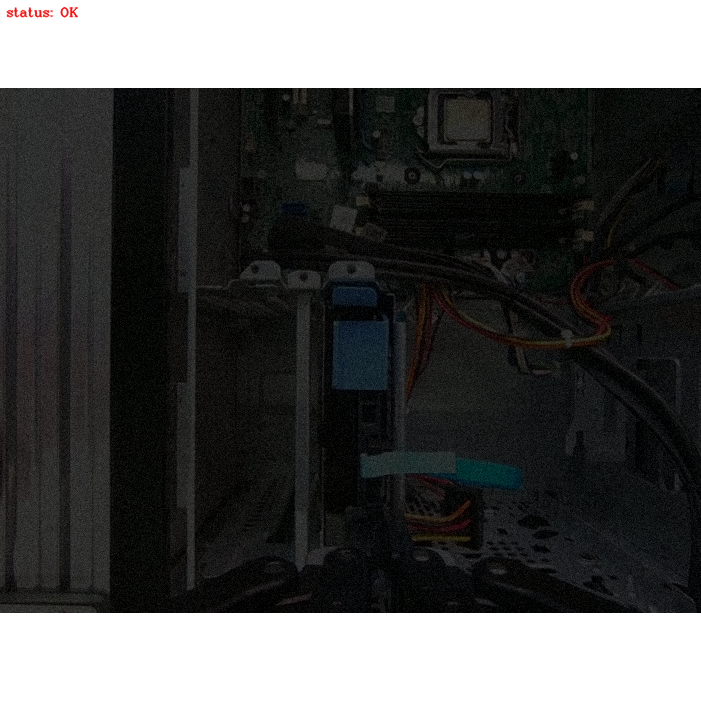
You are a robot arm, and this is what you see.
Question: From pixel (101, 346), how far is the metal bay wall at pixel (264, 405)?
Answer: approximately 13.0 centimeters

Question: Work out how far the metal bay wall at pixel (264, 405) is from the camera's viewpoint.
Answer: approximately 31.5 centimeters

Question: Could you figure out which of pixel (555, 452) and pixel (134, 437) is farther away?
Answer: pixel (555, 452)

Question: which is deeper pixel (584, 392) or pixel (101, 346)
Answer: pixel (101, 346)

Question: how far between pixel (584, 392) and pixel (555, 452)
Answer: approximately 7.8 centimeters

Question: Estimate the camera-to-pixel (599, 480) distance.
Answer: approximately 29.0 centimeters

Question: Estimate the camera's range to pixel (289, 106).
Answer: approximately 29.7 centimeters

